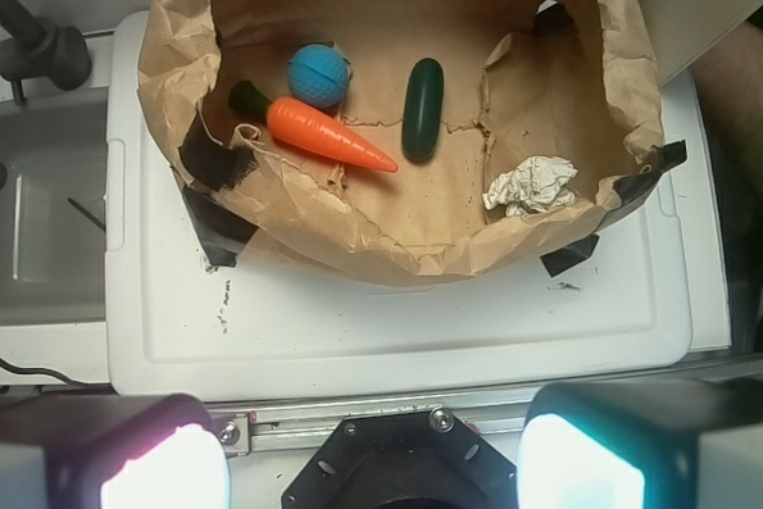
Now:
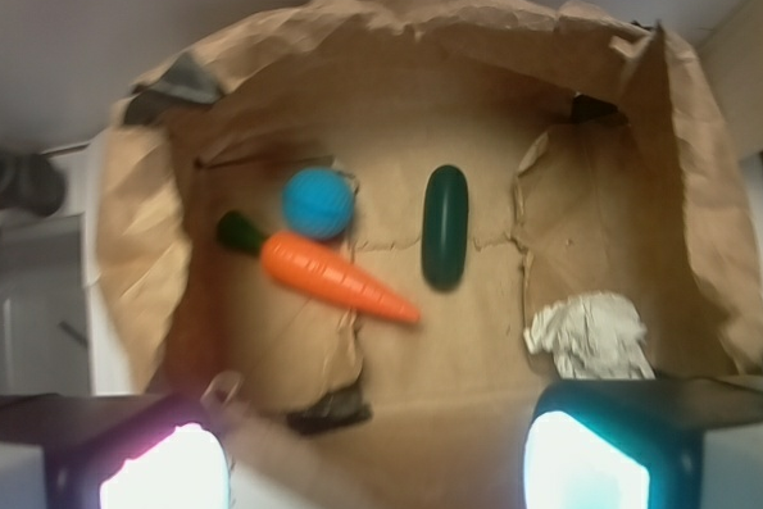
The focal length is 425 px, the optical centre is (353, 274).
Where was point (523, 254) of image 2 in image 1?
[487, 137]
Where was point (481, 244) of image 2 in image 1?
[452, 128]
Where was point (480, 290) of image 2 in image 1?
[449, 164]
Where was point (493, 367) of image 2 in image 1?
[455, 227]
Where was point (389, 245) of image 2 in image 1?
[375, 123]
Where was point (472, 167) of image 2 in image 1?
[449, 66]
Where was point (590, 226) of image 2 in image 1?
[543, 119]
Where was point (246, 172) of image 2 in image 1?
[257, 54]
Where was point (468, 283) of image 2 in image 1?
[439, 159]
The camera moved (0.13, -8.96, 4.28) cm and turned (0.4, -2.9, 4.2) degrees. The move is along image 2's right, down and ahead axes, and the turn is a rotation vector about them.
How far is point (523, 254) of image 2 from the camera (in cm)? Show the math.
In image 1: (487, 137)
Lens distortion: small
Corrected for the turn = (487, 137) rotated by (-0.4, 2.9, -4.2) degrees = (500, 128)
Parallax in y = 128 - 254 = -126 px
Pixels from centre = 128 - 274 = -146 px
Depth = (focal length * move down - pixels from centre * move ahead) / parallax = (425 * (-8.96) - (-146) * 4.28) / (-126) = (-3808 - (-624.88)) / (-126) = -3183.12 / (-126) = 25.3 cm
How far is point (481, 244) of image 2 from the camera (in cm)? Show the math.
In image 1: (452, 128)
Lens distortion: small
Corrected for the turn = (452, 128) rotated by (-0.4, 2.9, -4.2) degrees = (464, 122)
Parallax in y = 122 - 244 = -122 px
Pixels from centre = 122 - 274 = -152 px
Depth = (focal length * move down - pixels from centre * move ahead) / parallax = (425 * (-8.96) - (-152) * 4.28) / (-122) = (-3808 - (-650.56)) / (-122) = -3157.44 / (-122) = 25.9 cm
